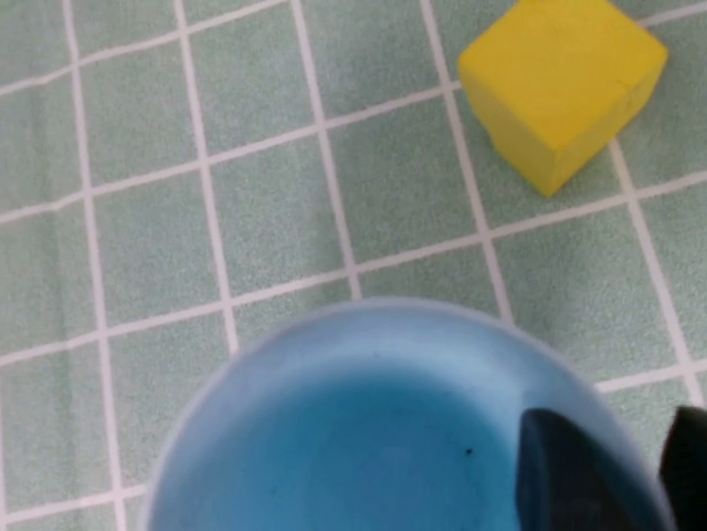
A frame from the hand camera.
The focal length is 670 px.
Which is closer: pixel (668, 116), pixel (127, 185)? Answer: Pixel (668, 116)
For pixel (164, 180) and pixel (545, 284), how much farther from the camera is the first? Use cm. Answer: 4.4 cm
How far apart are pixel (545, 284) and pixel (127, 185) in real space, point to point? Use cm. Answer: 15.8 cm
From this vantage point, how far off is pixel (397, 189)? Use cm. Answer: 23.3 cm
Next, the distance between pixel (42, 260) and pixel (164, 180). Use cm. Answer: 5.6 cm
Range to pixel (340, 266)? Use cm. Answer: 23.1 cm
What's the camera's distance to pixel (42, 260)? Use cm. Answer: 25.8 cm
